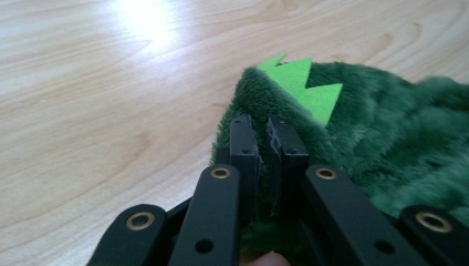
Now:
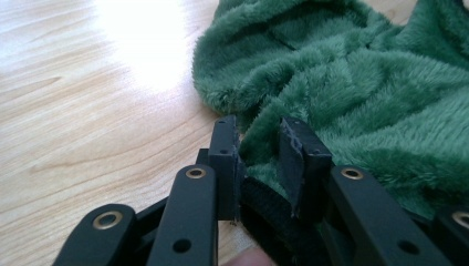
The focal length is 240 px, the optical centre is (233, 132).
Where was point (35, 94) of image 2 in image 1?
out of view
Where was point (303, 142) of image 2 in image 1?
on the gripper
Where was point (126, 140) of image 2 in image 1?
[18, 205]
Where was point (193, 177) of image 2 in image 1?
on the gripper
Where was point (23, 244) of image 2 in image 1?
out of view
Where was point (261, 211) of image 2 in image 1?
moved
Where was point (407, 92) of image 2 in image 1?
moved
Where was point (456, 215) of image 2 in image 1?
on the gripper
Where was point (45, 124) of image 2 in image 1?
out of view
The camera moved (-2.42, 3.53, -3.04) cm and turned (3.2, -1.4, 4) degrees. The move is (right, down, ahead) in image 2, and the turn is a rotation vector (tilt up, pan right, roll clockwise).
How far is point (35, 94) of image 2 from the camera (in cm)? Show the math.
Same point in image 1: out of view, so can't triangulate
Estimated depth ≈ 13.8 cm
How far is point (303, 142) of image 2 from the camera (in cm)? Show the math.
Same point in image 1: it moves with the camera, so can't triangulate
Estimated depth ≈ 7.7 cm
